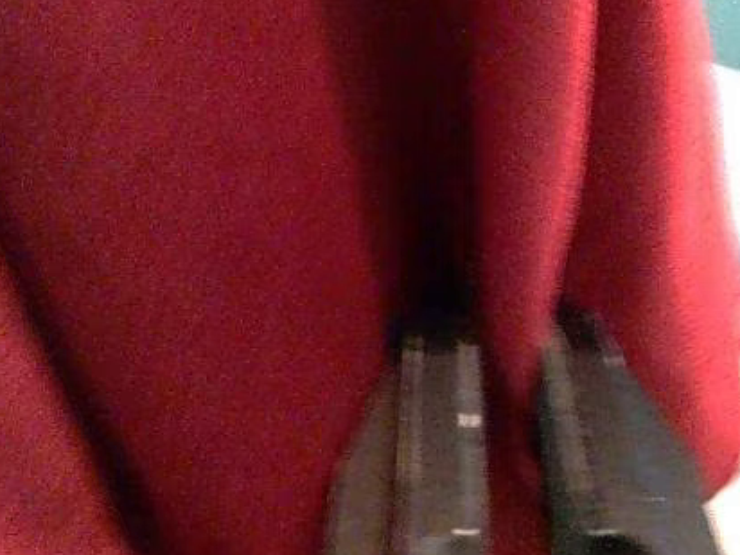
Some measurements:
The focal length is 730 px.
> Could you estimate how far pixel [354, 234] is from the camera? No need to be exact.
~91 mm.
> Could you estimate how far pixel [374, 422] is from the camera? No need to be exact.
~76 mm.
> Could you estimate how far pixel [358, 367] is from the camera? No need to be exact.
~90 mm.
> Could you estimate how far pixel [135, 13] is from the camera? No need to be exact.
~76 mm.
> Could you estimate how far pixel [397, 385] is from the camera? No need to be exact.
~78 mm.
